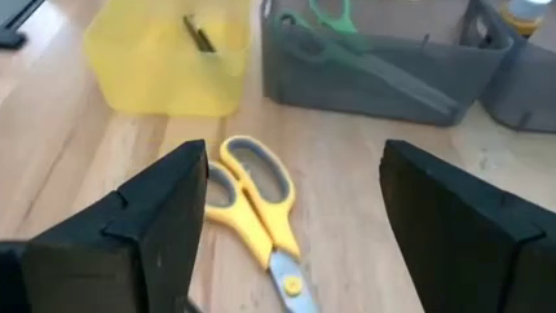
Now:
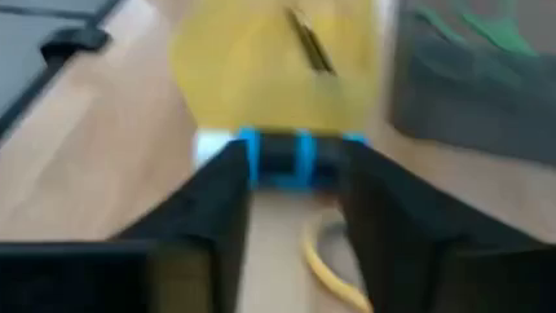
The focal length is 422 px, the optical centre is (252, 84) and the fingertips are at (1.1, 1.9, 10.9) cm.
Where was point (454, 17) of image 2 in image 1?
[311, 17]
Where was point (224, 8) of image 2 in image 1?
[131, 12]
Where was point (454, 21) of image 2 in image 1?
[311, 19]
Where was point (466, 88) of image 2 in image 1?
[317, 67]
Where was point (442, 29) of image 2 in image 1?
[303, 25]
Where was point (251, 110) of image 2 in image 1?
[155, 88]
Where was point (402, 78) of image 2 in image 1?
[273, 62]
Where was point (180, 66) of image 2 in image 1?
[95, 55]
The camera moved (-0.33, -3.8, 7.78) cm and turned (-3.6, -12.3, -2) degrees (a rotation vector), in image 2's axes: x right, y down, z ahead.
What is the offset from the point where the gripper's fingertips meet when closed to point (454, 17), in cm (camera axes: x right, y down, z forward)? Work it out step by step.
Same point in image 1: (311, 17)
Lens distortion: small
With the camera's turn undone = (311, 17) rotated by (3.6, 12.3, 2) degrees = (412, -11)
Shift in x = 412 - 454 = -42 px
Pixels from centre = 412 - 252 = 160 px
Depth = (focal length * move right - pixels from centre * move ahead) / shift = (422 * (-0.33) - 160 * 7.78) / (-42) = (-139.26 - 1244.8) / (-42) = -1384.06 / (-42) = 33.0 cm
Right of the camera ~ 15.9 cm
Down from the camera ~ -5.3 cm
Offset = (right, down, depth) - fingertips = (15.9, -5.3, 33.0) - (1.1, 1.9, 10.9) = (14.8, -7.2, 22.1) cm
Between the fingers? no
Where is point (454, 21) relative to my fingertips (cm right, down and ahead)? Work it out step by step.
Same point in image 1: (311, 19)
Lens distortion: small
With the camera's turn undone = (311, 19) rotated by (3.6, 12.3, 2) degrees = (412, -9)
Shift in x = 412 - 454 = -42 px
Pixels from centre = 412 - 252 = 160 px
Depth = (focal length * move right - pixels from centre * move ahead) / shift = (422 * (-0.33) - 160 * 7.78) / (-42) = (-139.26 - 1244.8) / (-42) = -1384.06 / (-42) = 33.0 cm
Right of the camera ~ 15.9 cm
Down from the camera ~ -5.0 cm
Offset = (right, down, depth) - fingertips = (15.9, -5.0, 33.0) - (1.1, 1.9, 10.9) = (14.8, -6.9, 22.1) cm
Between the fingers? no
